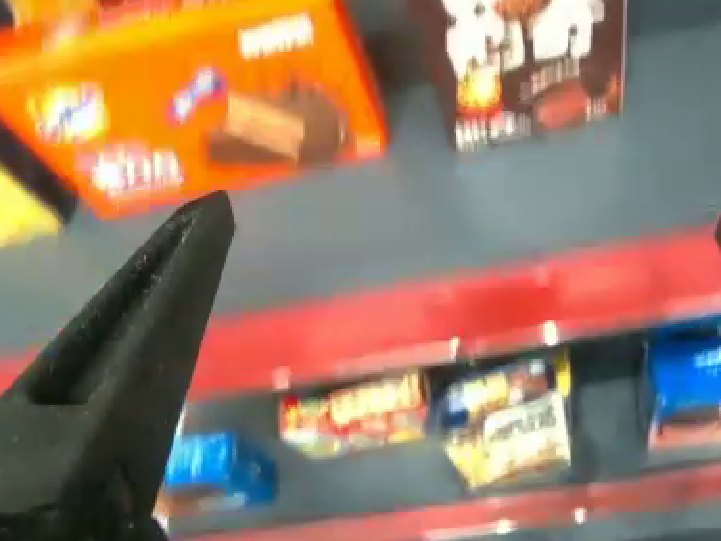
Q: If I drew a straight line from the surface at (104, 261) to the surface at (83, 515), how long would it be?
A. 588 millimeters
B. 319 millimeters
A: B.
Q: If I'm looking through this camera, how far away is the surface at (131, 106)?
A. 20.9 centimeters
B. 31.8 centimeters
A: B.
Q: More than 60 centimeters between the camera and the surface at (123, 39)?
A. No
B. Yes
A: A.
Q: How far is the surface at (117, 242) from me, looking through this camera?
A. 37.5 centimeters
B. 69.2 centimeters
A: A.
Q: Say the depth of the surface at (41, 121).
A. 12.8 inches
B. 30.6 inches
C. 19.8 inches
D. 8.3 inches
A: A.
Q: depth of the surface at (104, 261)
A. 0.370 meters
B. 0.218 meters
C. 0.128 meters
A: A.
